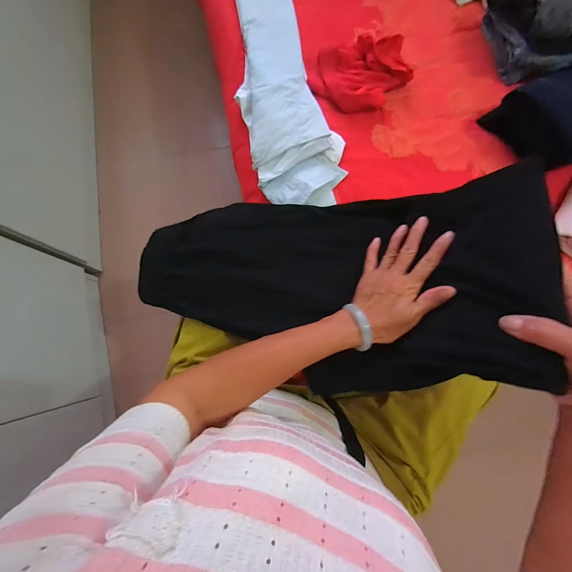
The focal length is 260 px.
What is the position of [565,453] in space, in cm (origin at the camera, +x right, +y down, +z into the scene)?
(26.0, 15.6, 24.6)

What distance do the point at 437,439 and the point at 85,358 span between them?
0.848 metres

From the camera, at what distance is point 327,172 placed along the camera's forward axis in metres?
0.473

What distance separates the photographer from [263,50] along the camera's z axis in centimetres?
50.8

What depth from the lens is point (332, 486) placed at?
21.5cm

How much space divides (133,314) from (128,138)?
58.3 cm

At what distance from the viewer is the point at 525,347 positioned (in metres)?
0.247

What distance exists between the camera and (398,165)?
0.510m

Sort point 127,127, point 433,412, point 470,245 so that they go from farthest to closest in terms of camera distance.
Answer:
point 127,127 → point 433,412 → point 470,245

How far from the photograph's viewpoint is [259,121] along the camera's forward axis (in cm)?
47.2

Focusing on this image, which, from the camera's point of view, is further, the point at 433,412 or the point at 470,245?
the point at 433,412

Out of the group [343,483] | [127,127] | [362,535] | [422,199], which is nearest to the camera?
[362,535]

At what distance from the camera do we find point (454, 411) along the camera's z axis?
0.429 meters

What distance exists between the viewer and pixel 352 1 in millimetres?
599

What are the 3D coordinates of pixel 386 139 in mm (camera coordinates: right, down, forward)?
(197, -287, 518)

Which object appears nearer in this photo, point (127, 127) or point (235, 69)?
point (235, 69)

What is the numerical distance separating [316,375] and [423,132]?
509mm

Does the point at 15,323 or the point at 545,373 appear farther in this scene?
the point at 15,323

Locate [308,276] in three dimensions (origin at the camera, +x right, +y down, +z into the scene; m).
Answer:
(0.040, -0.017, 0.480)

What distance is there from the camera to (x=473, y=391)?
1.432 ft

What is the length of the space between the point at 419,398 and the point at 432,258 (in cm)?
25.8

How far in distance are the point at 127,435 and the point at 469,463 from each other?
0.625 meters

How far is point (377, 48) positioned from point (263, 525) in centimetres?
70.2
